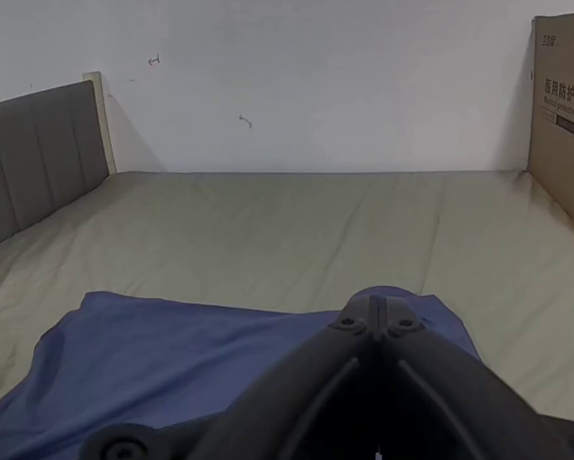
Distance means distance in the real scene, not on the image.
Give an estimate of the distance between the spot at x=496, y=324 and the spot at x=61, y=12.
1.721 meters
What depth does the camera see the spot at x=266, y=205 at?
0.972 meters
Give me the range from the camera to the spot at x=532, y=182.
0.910 meters
